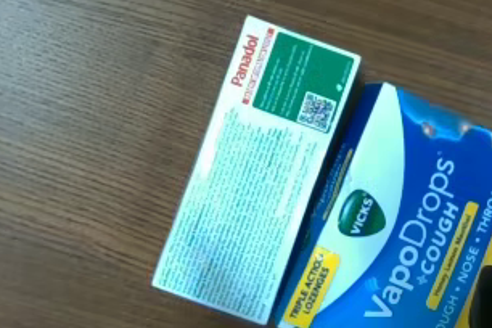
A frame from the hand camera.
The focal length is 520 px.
Operator: How wide does the hand have to open to take the white Panadol box?
Robot: About 5.0 centimeters.
Operator: Quick question, how long is the white Panadol box?
Robot: About 11.8 centimeters.
Operator: How far away does the white Panadol box sit from the point where this was shot?
Robot: About 21.6 centimeters.
